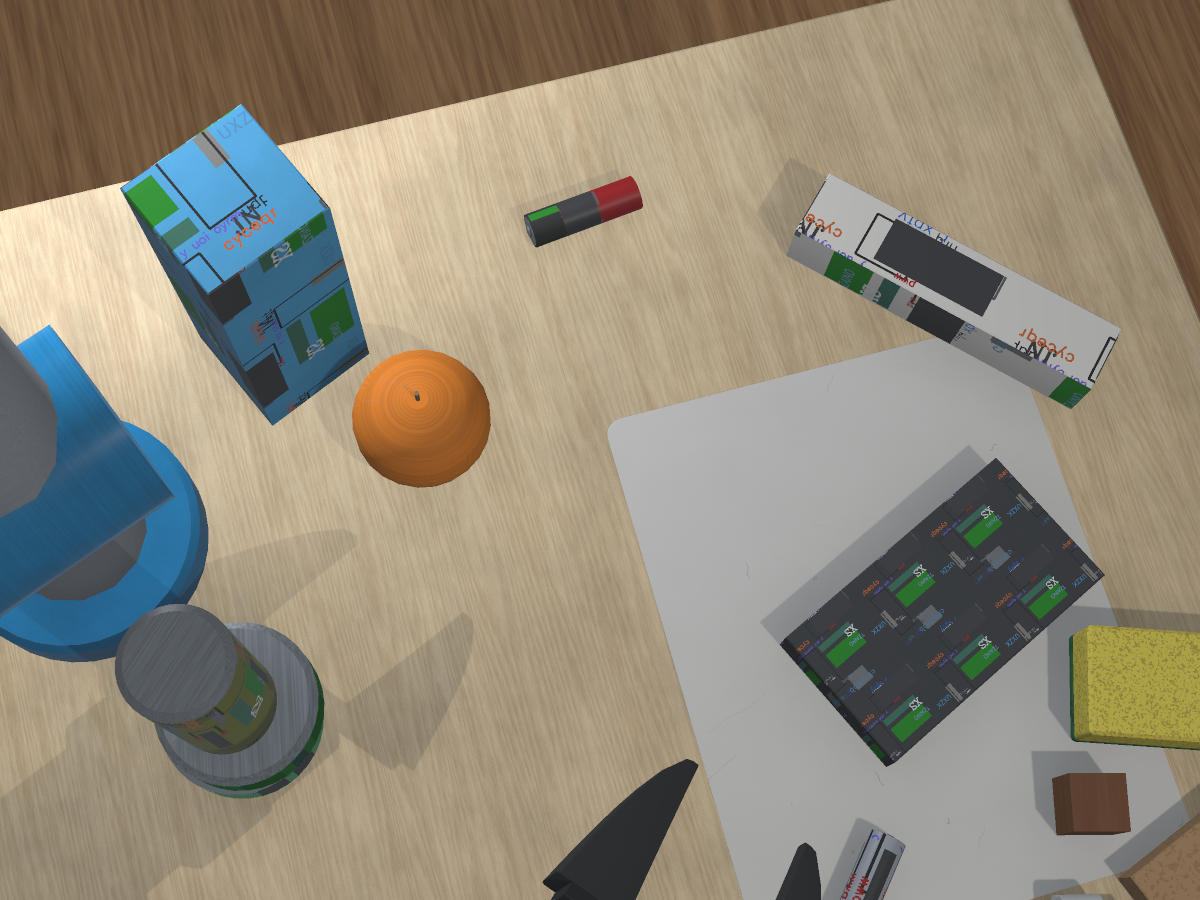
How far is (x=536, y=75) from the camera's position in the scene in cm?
182.3

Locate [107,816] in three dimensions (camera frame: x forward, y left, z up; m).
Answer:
(0.911, 0.269, -0.200)

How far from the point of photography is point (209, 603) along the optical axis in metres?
0.946

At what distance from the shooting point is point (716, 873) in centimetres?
91.5

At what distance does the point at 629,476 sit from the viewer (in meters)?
0.977

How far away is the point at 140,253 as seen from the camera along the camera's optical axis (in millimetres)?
1004

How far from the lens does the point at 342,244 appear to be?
1.011m

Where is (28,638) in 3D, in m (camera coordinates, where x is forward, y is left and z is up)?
(0.901, 0.308, -0.102)

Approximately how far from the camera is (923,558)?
944 mm

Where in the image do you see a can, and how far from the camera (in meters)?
[195, 679], 0.731 meters

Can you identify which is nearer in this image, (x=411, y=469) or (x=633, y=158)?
(x=411, y=469)

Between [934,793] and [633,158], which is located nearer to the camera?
[934,793]

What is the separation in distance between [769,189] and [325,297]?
1.000 ft

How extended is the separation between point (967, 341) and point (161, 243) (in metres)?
0.471

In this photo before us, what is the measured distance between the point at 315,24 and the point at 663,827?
138.0 centimetres

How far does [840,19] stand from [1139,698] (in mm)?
462

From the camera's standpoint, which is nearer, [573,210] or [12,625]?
[12,625]

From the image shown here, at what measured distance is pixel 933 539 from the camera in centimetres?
94.8
